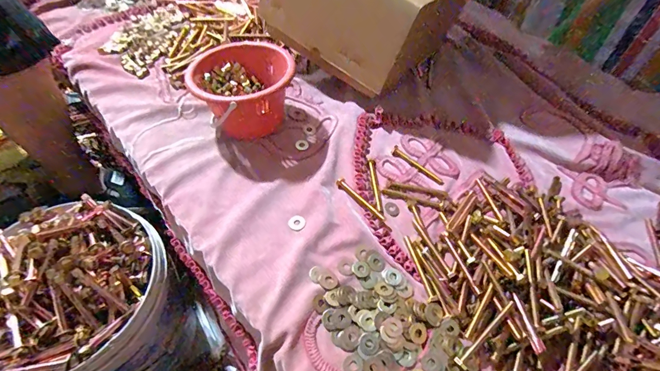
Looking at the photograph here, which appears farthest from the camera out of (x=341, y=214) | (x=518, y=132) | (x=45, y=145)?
(x=45, y=145)

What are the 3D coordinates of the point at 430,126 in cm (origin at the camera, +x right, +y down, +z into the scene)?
(20.0, -11.7, 70.1)

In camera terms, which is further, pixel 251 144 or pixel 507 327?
pixel 251 144

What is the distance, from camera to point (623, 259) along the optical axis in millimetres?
548

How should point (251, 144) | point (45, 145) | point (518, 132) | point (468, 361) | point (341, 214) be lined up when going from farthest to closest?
1. point (45, 145)
2. point (518, 132)
3. point (251, 144)
4. point (341, 214)
5. point (468, 361)

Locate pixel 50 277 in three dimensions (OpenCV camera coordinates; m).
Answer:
(-0.418, 0.137, 0.527)

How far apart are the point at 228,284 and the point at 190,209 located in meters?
0.141

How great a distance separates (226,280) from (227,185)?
16.1 centimetres

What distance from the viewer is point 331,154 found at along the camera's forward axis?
2.063 feet

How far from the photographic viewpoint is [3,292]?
506 mm

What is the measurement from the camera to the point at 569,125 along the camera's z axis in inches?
29.31

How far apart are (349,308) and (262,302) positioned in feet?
0.385

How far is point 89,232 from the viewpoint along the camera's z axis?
1.960 ft

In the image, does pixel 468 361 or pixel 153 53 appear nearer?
pixel 468 361

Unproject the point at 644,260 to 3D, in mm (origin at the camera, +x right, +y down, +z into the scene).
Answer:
(497, 119, 556)

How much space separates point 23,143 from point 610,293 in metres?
1.106

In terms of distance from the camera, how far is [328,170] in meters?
0.606

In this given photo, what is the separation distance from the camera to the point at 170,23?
32.20 inches

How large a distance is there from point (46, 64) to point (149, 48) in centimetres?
19.8

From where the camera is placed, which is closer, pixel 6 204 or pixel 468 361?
pixel 468 361

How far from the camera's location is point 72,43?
76.7 centimetres

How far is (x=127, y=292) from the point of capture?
0.571 metres

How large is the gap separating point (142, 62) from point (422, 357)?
0.753 m
